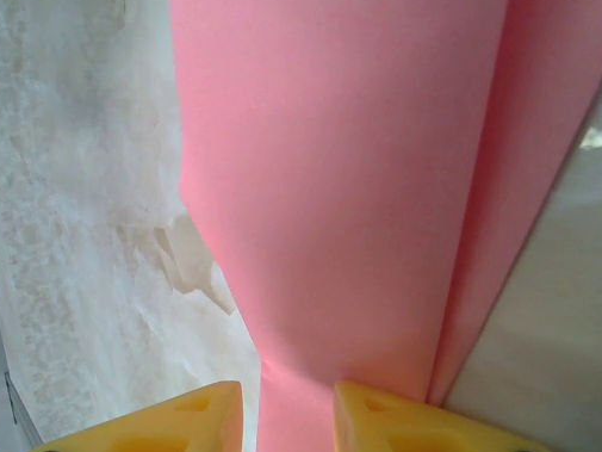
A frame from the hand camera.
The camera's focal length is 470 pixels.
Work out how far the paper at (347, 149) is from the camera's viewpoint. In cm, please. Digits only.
8.0
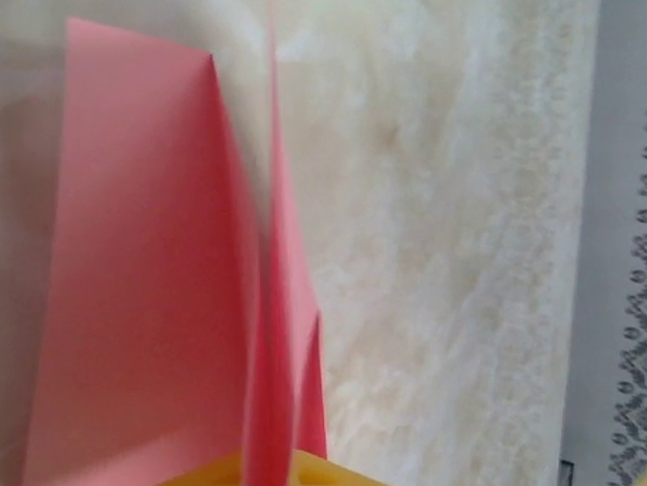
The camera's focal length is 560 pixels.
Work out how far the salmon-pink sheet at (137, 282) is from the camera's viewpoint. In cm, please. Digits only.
10.8
